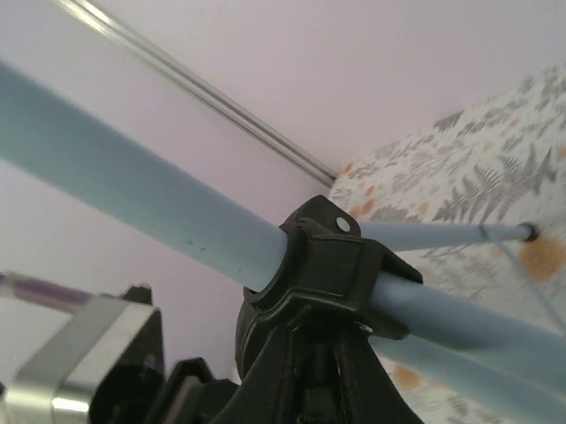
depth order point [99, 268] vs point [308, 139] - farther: point [308, 139]
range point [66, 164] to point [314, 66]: 23 in
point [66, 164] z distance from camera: 3 in
